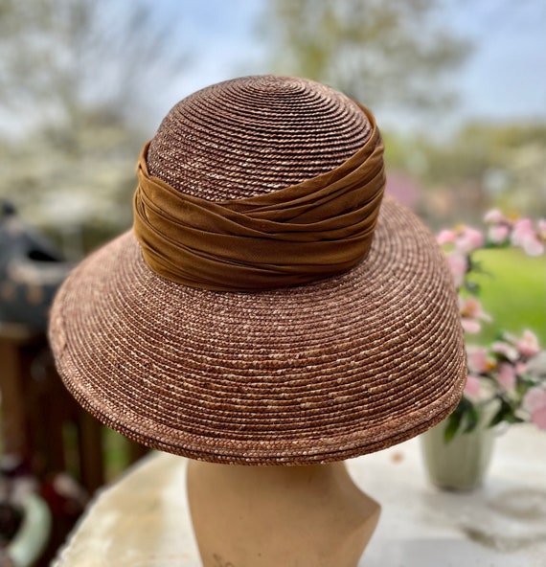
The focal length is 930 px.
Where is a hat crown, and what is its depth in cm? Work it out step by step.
Pixel: (255, 137)
Edges: (147, 156), (366, 118)
Size in the image = sqrt((366 - 147)^2 + (156 - 118)^2) = 222 px
Physical size ≈ 17.3 cm
Depth = focal length * physical size / size in the image = 930 * 17.3 / 222 = 72.5 cm
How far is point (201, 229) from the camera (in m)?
0.707
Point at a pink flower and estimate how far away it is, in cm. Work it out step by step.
Pixel: (527, 238)
Edges: (516, 221), (538, 255)
Size in the image = sqrt((538 - 516)^2 + (255 - 221)^2) = 40 px
Physical size ≈ 4.0 cm
Depth = focal length * physical size / size in the image = 930 * 4.0 / 40 = 93.0 cm
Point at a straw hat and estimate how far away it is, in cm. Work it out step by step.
Pixel: (262, 334)
Edges: (139, 173), (412, 435)
Size in the image = sqrt((412 - 139)^2 + (435 - 173)^2) = 378 px
Physical size ≈ 28.9 cm
Depth = focal length * physical size / size in the image = 930 * 28.9 / 378 = 71.1 cm
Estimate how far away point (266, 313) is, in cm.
70.5
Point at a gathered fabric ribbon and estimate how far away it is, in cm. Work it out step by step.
Pixel: (263, 227)
Edges: (141, 246), (378, 210)
Size in the image = sqrt((378 - 141)^2 + (246 - 210)^2) = 240 px
Physical size ≈ 18.4 cm
Depth = focal length * physical size / size in the image = 930 * 18.4 / 240 = 71.3 cm
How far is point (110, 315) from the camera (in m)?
0.757
